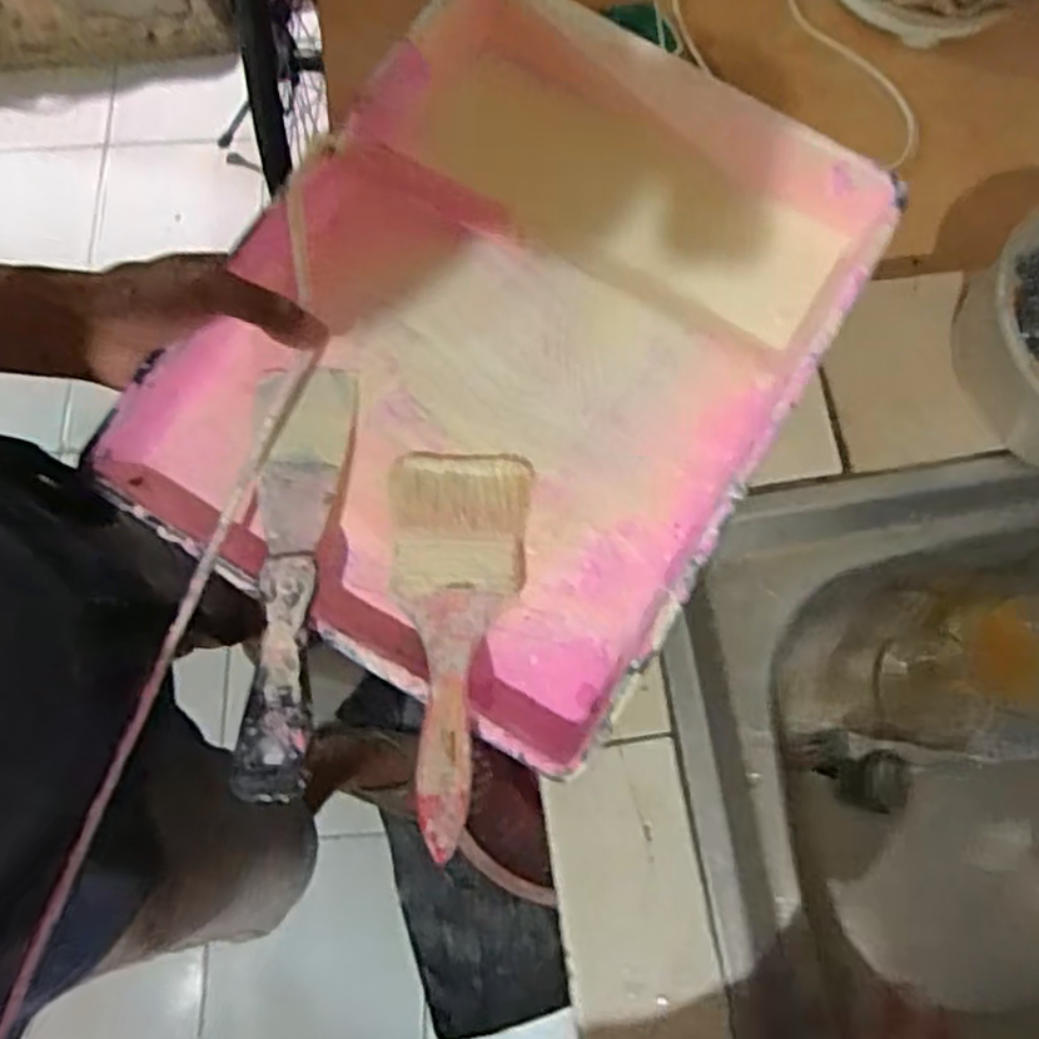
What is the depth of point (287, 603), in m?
0.36
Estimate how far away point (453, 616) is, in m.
0.36
